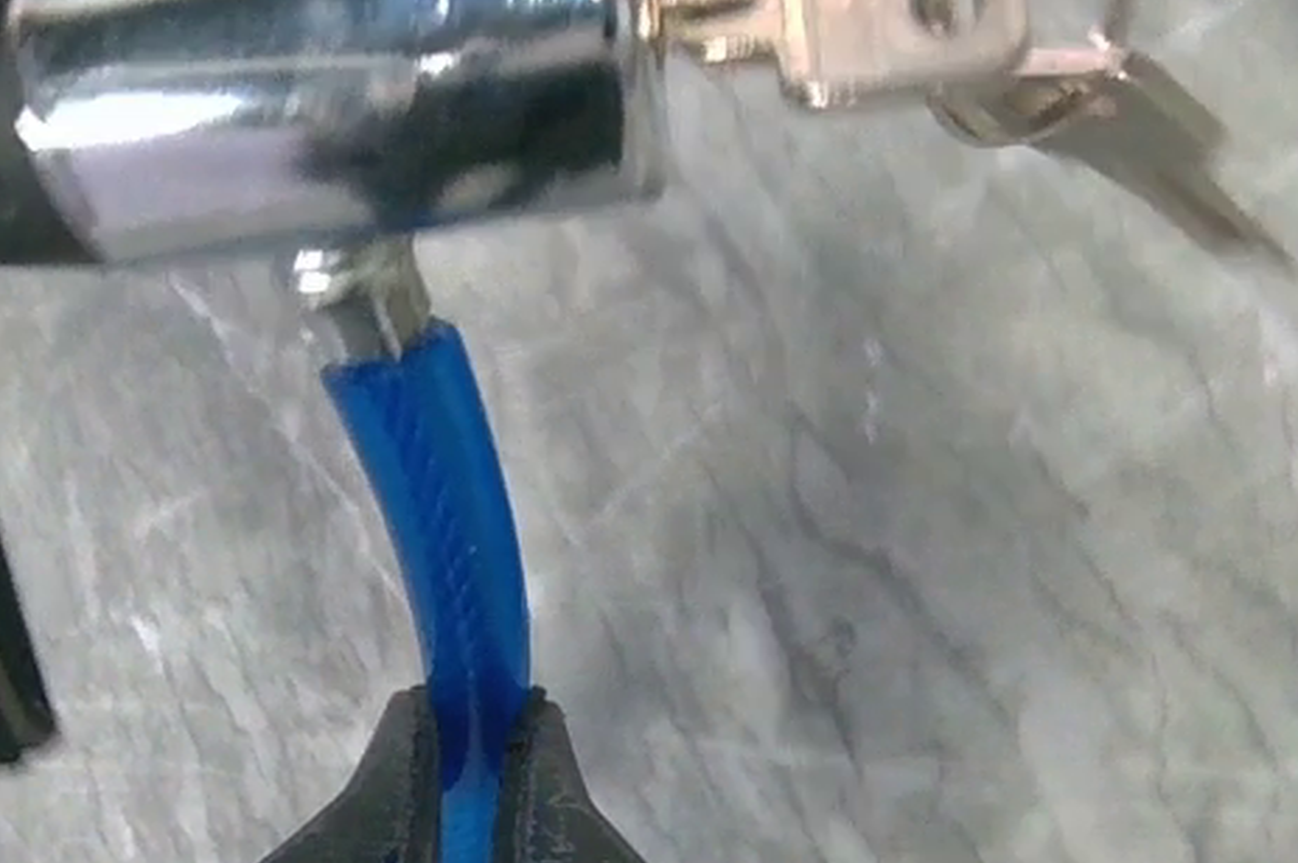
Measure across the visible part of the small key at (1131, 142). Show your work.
Physical size ≈ 1.5 cm
Edge pixels: (1113, 183), (1165, 68)
Size in the image = √((1165 - 1113)² + (183 - 68)²) = 126 px
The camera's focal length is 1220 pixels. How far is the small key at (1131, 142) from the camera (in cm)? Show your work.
Distance from the camera = focal length × physical size / size in the image = 1220 × 1.5 / 126 = 14.5 cm
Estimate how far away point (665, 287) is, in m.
0.198
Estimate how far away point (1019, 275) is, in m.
0.162
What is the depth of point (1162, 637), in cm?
14.8
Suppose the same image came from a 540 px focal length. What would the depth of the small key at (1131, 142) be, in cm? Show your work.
Distance from the camera = focal length × physical size / size in the image = 540 × 1.5 / 126 = 6.4 cm
